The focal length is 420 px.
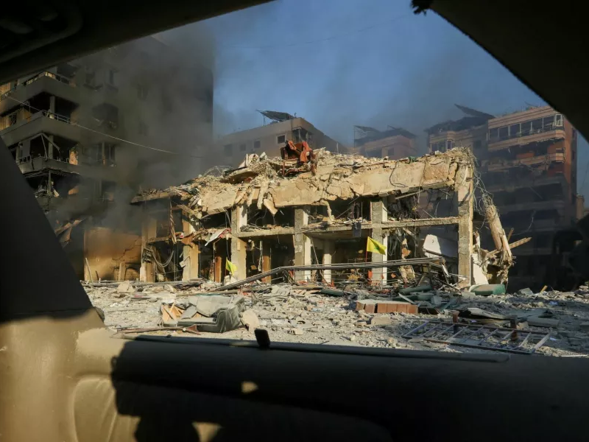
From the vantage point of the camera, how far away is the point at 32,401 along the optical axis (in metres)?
2.31

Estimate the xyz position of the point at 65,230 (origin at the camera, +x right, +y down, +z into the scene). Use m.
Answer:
(-14.29, 0.63, 25.75)

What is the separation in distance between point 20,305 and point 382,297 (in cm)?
1090

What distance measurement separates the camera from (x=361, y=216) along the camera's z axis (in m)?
19.8

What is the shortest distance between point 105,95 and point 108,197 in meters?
8.15

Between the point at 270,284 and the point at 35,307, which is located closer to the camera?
the point at 35,307

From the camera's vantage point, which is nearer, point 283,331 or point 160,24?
point 160,24

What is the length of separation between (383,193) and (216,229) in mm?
9814

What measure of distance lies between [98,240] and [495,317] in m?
26.4

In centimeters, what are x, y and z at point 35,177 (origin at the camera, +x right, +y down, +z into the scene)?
(-1659, -276, 2636)

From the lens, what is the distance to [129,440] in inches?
84.9

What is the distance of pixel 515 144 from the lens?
34753mm

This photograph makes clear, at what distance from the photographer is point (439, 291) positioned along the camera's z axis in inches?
514

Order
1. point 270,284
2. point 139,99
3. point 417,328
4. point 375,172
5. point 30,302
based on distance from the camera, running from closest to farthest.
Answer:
point 30,302
point 417,328
point 270,284
point 375,172
point 139,99

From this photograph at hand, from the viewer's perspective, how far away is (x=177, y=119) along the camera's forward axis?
122 feet

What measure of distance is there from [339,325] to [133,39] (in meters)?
7.64

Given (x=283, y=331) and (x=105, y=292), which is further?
(x=105, y=292)

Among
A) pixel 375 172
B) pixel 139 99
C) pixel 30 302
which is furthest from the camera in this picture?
pixel 139 99

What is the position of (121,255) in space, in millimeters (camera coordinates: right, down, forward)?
(-12257, 2425, 29171)

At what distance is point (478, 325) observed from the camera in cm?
729

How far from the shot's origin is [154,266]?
2744 cm

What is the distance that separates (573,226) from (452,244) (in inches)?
814

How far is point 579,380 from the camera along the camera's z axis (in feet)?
4.63
